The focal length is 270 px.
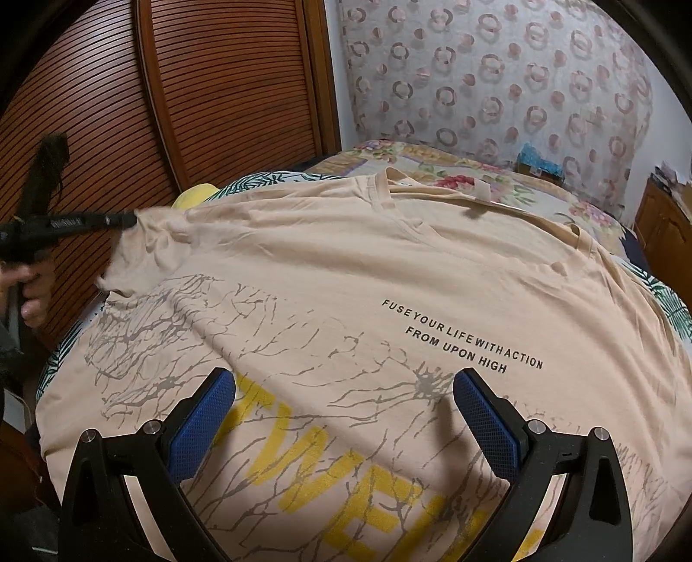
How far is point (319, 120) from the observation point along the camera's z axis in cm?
103.7

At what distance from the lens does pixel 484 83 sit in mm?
1115

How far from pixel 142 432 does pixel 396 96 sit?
2076 mm

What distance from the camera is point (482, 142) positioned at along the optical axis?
140.2cm

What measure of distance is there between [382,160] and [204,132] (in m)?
0.714

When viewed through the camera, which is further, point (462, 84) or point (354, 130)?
point (354, 130)

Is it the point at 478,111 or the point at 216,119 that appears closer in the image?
the point at 216,119

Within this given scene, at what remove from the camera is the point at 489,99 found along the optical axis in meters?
1.173

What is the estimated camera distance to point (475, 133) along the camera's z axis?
4.569 feet

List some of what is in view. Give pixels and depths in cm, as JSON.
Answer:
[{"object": "slatted wooden wardrobe doors", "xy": [208, 87], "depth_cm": 56.4}]

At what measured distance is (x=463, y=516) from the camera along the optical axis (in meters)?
0.084

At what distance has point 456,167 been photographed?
101.2 centimetres

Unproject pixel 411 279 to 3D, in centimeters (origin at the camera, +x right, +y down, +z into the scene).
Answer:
(4.8, -1.2, 20.0)

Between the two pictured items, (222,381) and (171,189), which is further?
(171,189)

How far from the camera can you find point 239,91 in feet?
2.176

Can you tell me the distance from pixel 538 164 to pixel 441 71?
33.19 inches

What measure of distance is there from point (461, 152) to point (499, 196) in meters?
0.955

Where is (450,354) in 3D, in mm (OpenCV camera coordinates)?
(63, 35, 154)
